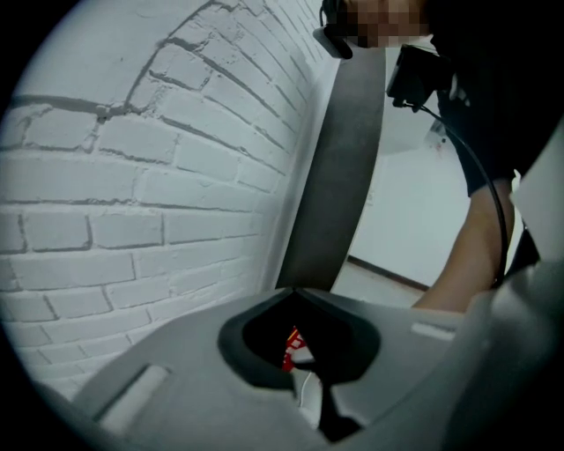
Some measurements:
Roughly how far is the spot at pixel (x=314, y=108) from the dark pillar at (x=339, y=168) in the actual scene? (in m) Use a full sentence.
The real-world distance between the spot at pixel (x=314, y=108) and the dark pillar at (x=339, y=168) is approximately 0.229 meters.

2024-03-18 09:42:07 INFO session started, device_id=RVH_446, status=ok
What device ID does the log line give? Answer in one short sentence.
The device ID is RVH_446.

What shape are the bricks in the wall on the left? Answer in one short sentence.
The bricks are rectangular.

I'd like the distance from the camera to the spot at pixel (x=314, y=108). (in m) Use a full sentence.
The spot at pixel (x=314, y=108) lies at roughly 0.358 meters from the camera.

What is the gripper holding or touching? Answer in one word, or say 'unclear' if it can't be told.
Unclear

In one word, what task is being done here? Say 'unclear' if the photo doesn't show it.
Unclear

If I'm looking through this camera, how far away is the dark pillar at (x=339, y=168)? (in m) Use a full sentence.
The camera sees the dark pillar at (x=339, y=168) at a depth of 0.376 meters.

Say the depth of the spot at pixel (x=215, y=173). (in m) Use a full sentence.
The spot at pixel (x=215, y=173) has a depth from the camera of 0.218 meters.

